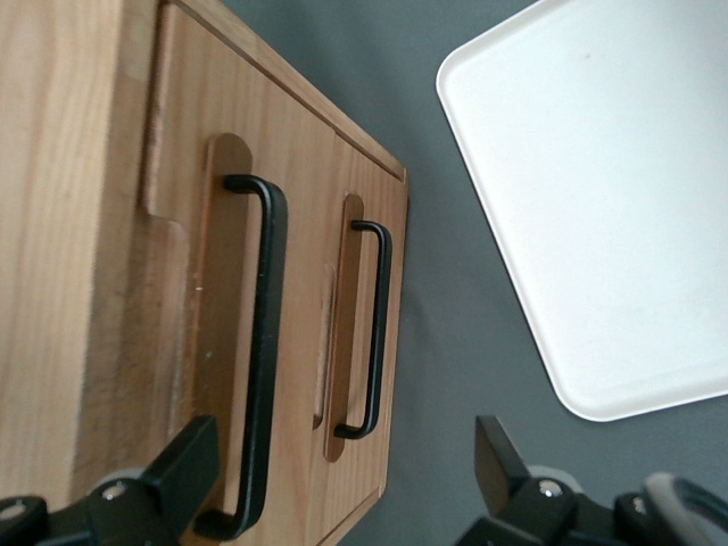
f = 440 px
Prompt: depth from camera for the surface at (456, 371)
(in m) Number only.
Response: 0.443

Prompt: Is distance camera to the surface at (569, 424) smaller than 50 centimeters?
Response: yes

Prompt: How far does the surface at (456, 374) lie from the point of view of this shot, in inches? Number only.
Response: 17.4

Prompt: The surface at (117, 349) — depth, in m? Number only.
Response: 0.167

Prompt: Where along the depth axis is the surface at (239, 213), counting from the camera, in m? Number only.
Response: 0.215

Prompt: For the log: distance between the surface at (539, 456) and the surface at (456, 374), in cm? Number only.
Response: 10.5

